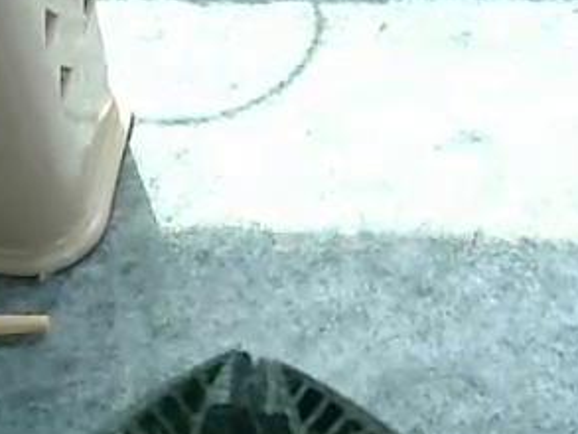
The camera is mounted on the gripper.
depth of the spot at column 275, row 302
221 mm.
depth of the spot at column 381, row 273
227 mm.
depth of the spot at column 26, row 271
223 mm.
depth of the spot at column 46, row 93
193 mm.
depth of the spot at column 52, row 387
206 mm.
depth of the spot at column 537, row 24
289 mm.
